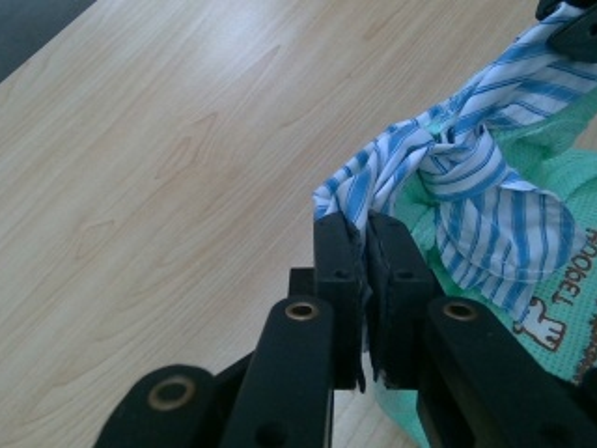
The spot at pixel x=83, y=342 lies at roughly 23.2 centimetres from the camera.
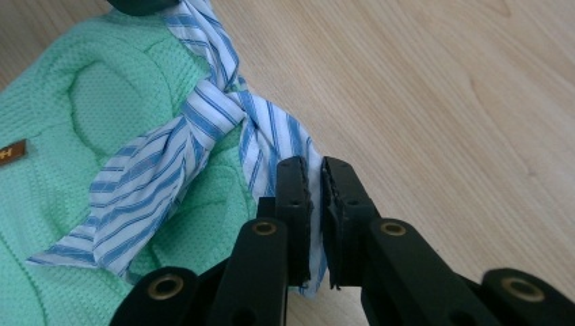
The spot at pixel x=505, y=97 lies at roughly 16.0 centimetres from the camera.
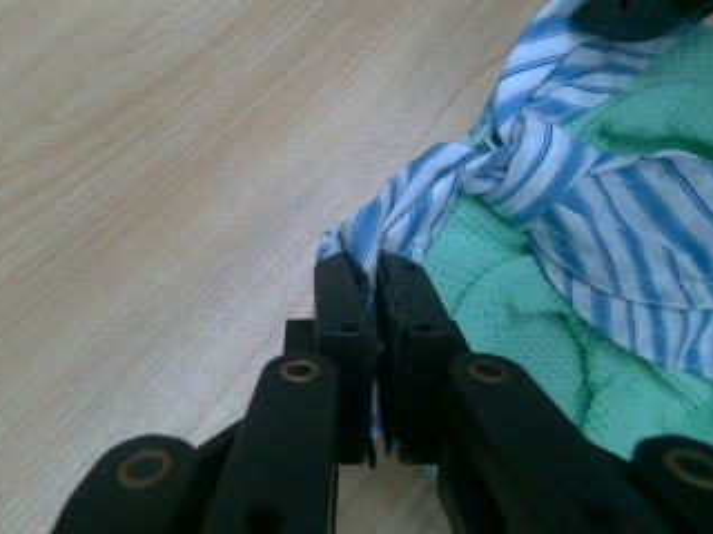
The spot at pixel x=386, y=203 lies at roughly 9.7 centimetres from the camera.
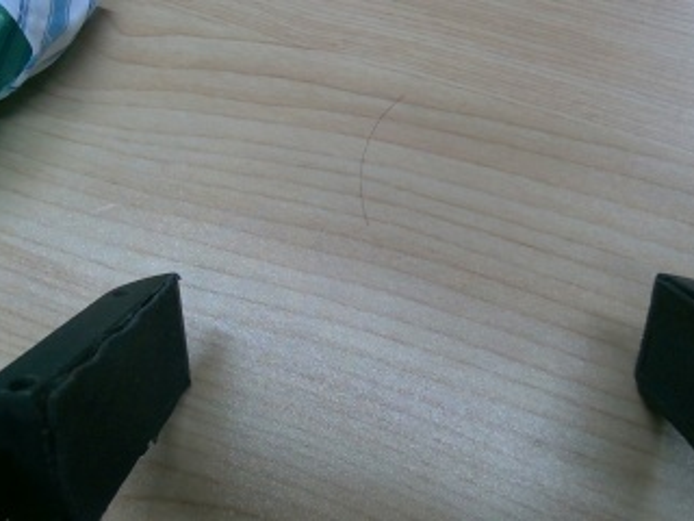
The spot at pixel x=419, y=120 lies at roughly 12.5 centimetres from the camera.
